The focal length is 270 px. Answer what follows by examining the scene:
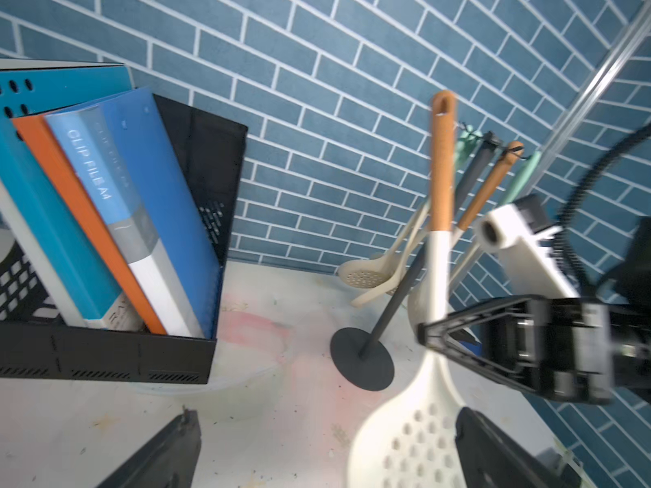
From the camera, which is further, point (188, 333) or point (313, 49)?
point (313, 49)

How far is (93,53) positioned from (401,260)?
1.775 ft

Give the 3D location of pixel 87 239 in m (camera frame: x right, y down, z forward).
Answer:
(-0.248, -0.004, 0.288)

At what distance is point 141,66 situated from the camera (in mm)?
438

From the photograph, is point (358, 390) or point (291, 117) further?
point (291, 117)

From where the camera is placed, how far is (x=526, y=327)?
0.18 m

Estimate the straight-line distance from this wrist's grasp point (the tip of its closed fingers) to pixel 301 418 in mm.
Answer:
357

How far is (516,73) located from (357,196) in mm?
410

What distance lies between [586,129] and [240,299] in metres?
0.88

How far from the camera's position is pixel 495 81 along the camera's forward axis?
60.4 centimetres

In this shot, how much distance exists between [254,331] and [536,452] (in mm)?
599

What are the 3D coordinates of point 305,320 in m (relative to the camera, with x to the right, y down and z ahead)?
(-0.042, 0.149, 0.555)

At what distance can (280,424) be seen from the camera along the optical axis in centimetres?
37.5

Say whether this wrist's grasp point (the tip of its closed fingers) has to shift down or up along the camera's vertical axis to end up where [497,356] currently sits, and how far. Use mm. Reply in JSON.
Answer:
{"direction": "down", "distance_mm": 20}

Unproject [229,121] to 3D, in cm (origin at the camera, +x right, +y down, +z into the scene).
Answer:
(-15.7, -18.3, 45.6)

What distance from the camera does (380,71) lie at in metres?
0.53

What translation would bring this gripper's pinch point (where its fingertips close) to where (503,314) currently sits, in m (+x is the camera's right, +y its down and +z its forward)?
(0.126, -0.009, 0.098)

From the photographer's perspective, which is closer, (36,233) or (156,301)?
(36,233)

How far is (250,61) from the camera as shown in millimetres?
472

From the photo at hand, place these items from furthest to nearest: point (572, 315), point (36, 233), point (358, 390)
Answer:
point (358, 390) > point (36, 233) > point (572, 315)

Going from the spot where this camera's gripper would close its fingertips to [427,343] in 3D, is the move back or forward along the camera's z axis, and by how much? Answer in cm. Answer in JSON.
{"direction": "forward", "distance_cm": 9.4}

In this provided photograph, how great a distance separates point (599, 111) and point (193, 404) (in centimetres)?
99.4

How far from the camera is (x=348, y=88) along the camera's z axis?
0.53 meters

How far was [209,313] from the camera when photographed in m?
0.44

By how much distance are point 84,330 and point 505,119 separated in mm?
861

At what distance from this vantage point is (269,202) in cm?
61.3

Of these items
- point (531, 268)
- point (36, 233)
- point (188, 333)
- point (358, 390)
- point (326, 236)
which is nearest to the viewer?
point (531, 268)
